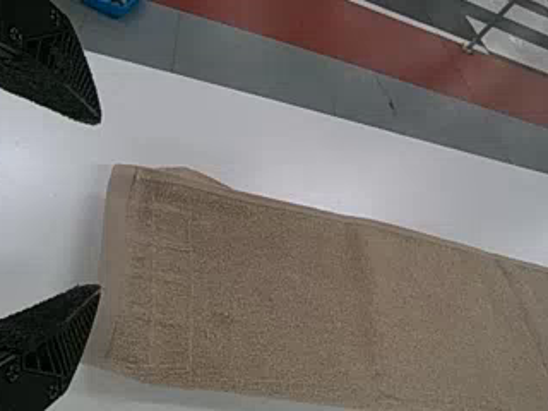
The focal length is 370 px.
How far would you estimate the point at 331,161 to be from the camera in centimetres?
42.4

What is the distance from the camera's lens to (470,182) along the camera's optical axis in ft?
1.698

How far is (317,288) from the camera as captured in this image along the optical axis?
1.067 ft

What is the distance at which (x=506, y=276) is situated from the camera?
1.433ft

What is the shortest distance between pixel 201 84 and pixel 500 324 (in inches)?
15.57

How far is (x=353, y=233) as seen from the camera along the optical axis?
0.377m

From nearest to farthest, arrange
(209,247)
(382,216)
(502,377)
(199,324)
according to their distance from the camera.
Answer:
1. (199,324)
2. (209,247)
3. (502,377)
4. (382,216)

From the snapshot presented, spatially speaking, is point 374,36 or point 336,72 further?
point 374,36

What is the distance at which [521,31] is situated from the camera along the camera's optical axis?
3947mm

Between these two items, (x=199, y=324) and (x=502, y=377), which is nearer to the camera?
(x=199, y=324)

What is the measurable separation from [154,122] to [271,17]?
2.138m

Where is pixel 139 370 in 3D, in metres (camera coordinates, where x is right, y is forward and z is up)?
(-0.088, 0.234, -0.108)

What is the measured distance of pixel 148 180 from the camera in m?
0.312

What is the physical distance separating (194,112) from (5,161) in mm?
178

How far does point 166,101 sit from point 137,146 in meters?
0.069

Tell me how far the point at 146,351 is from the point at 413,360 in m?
0.218

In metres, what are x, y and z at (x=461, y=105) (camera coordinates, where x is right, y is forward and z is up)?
(1.229, 2.545, 0.662)

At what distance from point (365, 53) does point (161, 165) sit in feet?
7.844

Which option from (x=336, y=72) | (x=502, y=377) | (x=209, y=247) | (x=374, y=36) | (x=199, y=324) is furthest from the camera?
(x=374, y=36)

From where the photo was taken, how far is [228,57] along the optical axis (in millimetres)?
1834

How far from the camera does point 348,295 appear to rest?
0.334 m

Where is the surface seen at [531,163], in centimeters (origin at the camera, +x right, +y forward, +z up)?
(162.5, 248.1, 26.7)

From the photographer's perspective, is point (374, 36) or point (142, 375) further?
point (374, 36)
